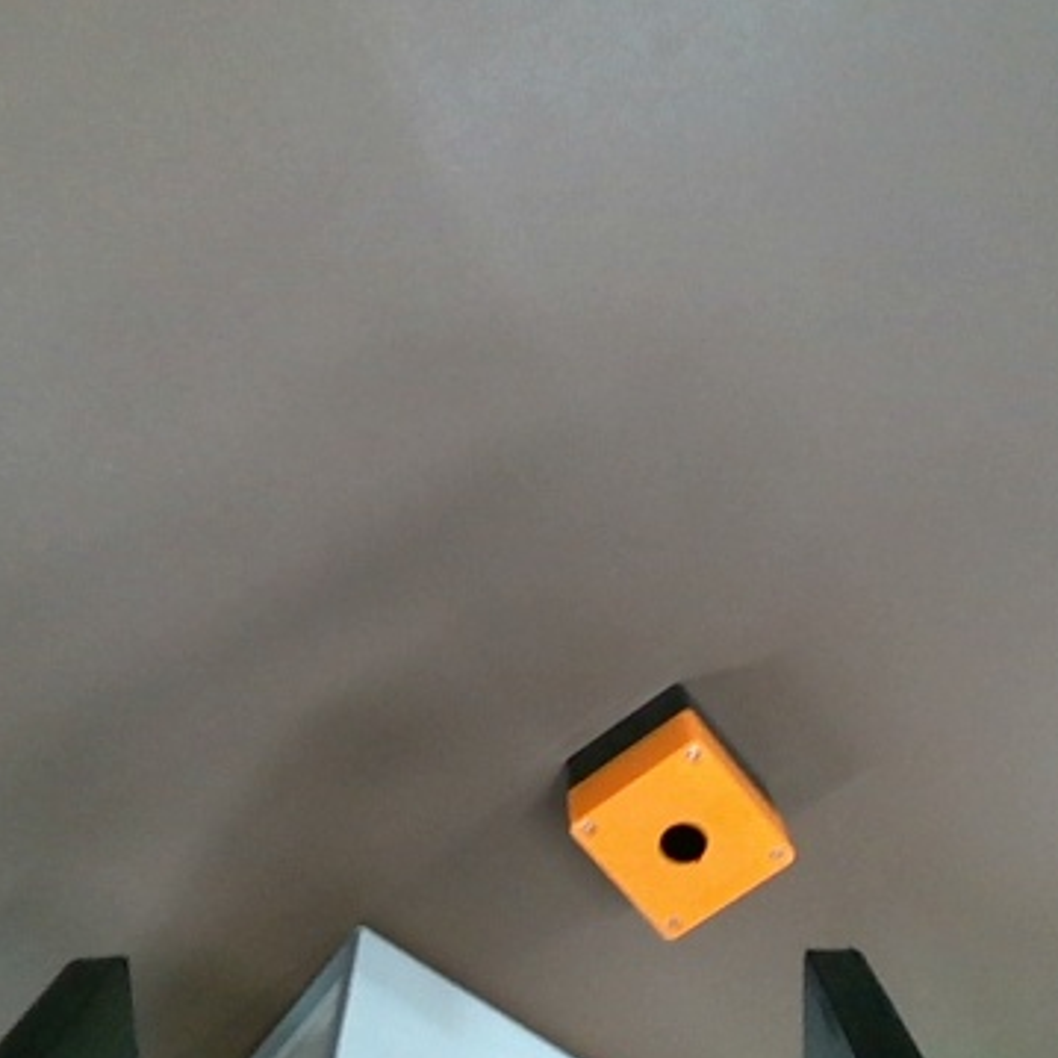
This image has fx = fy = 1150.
Q1. What is the distance between the camera and the small orange-capped push button? Reply in plain English.
A1. I'd say 521 mm.

Q2. Judging by the image, how wide do you think the small orange-capped push button is? Reply in plain English.
A2. Looks like 77 mm.

